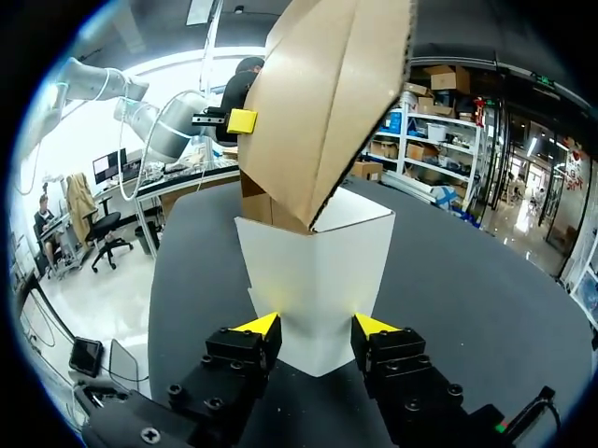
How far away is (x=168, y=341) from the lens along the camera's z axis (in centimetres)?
14.5

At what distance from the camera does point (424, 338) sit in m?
0.162

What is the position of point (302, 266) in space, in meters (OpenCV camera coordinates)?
(-0.005, 0.012, 0.086)

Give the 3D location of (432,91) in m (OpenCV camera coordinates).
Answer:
(1.557, -1.944, 1.670)

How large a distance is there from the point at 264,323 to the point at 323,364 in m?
0.069

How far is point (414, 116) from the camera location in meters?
2.133

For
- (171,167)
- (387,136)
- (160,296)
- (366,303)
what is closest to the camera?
(366,303)

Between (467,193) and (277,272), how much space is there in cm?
268.8

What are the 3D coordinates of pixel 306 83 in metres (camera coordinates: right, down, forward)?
(-0.004, -0.084, 0.081)

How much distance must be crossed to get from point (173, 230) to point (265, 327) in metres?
0.398

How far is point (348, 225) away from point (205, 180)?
1374mm

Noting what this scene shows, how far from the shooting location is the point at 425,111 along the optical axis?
6.289ft

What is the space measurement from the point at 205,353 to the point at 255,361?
4.84 inches

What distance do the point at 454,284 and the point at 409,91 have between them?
2.973 meters

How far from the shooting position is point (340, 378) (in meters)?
0.135

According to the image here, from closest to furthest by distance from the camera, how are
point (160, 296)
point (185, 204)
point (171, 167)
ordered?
point (160, 296) < point (185, 204) < point (171, 167)

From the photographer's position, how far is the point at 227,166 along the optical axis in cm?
122.7

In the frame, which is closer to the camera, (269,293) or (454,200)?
(269,293)

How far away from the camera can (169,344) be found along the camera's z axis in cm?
14.2

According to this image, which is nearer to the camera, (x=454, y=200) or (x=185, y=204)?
(x=185, y=204)

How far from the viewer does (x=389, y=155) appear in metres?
2.775

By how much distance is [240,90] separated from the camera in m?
0.192

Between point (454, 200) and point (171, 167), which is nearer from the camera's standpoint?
point (171, 167)
